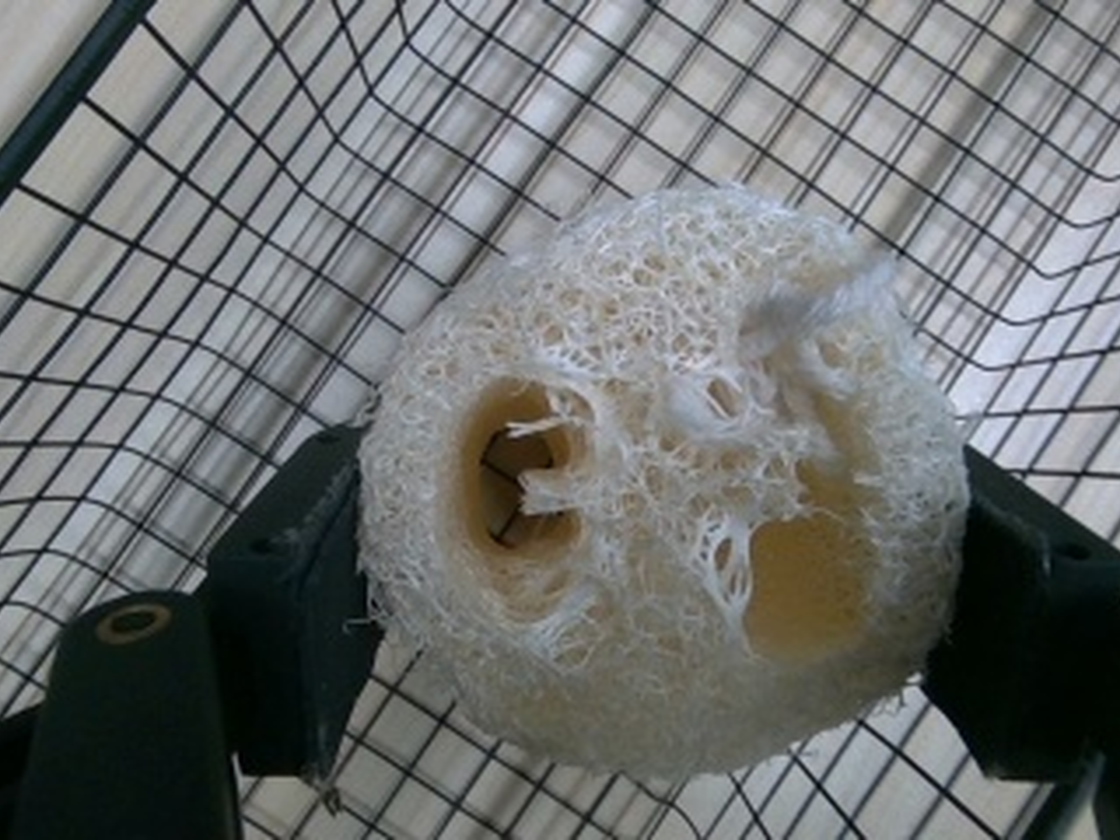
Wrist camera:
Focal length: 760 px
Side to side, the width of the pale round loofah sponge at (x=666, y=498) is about 6.2 cm.
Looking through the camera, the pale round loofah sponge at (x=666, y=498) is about 7.4 cm away.
